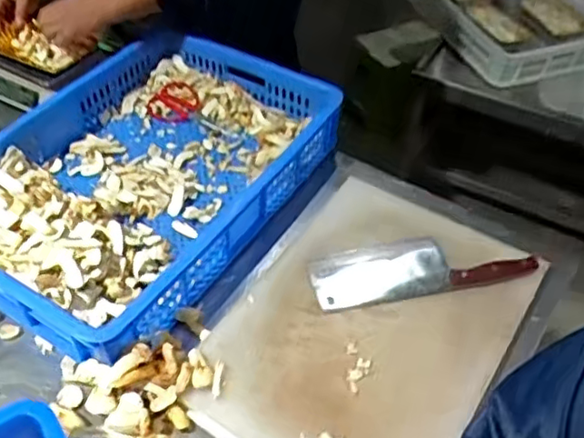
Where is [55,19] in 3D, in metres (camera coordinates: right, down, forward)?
(-0.438, -0.370, 1.087)

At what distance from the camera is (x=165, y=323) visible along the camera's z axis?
78.3 centimetres

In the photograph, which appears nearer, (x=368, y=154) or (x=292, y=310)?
(x=292, y=310)

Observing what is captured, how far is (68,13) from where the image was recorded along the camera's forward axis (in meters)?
1.080

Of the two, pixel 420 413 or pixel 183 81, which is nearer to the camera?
pixel 420 413

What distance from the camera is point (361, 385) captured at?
723 mm

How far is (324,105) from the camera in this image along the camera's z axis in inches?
39.59

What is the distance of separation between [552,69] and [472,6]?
277mm

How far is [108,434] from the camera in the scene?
2.197ft

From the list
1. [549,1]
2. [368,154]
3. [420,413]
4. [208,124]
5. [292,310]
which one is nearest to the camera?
[420,413]

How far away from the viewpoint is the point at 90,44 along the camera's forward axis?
111.0 cm

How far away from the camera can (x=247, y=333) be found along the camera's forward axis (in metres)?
0.760

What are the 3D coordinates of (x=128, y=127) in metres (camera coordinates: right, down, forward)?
(-0.295, -0.165, 1.066)

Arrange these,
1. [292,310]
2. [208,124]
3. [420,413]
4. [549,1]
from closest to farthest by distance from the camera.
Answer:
[420,413] → [292,310] → [208,124] → [549,1]

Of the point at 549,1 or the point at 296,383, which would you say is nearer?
the point at 296,383

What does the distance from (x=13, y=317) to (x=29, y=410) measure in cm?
21.6

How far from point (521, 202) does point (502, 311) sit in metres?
1.074

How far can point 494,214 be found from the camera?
5.835 ft

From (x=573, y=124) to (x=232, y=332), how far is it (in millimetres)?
1087

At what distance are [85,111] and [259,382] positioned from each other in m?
0.606

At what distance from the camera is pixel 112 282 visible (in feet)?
2.559

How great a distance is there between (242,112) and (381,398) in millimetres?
563

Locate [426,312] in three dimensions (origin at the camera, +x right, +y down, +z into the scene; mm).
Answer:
(172, 120, 782)
